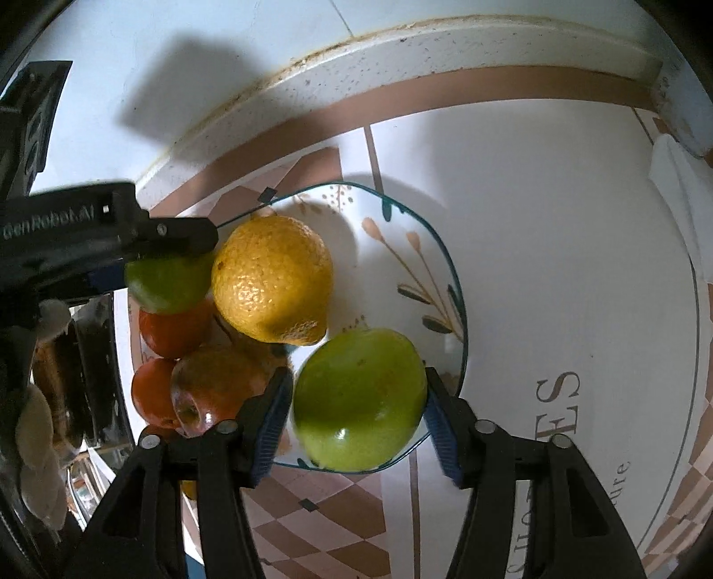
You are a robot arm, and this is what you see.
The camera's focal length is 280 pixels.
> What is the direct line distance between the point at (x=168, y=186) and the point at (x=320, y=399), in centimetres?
approx 27.9 centimetres
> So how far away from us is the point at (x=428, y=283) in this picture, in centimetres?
Maybe 12.7 centimetres.
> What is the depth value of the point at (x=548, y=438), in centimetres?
Its depth is about 11.7 centimetres.
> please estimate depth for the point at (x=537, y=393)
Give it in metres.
Approximately 0.123 metres.
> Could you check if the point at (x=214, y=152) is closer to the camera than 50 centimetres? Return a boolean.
True
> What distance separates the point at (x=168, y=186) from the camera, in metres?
Approximately 0.225 metres.
